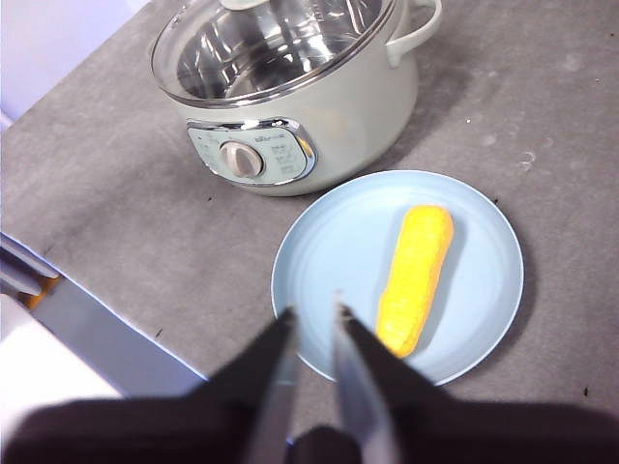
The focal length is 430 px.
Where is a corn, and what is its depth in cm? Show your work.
Pixel: (427, 232)
Opposite edges: (390, 273), (436, 286)
Size in the image = sqrt((436 - 390)^2 + (286 - 273)^2) = 48 px
Actual size: about 3.5 cm
Distance from the camera = focal length * actual size / size in the image = 430 * 3.5 / 48 = 31.4 cm
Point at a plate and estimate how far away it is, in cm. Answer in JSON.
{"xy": [338, 246], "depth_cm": 40.1}
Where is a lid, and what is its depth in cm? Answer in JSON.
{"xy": [218, 55], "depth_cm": 47.9}
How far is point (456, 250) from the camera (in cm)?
36.5
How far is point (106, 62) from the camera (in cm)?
76.8
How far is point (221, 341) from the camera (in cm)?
38.6
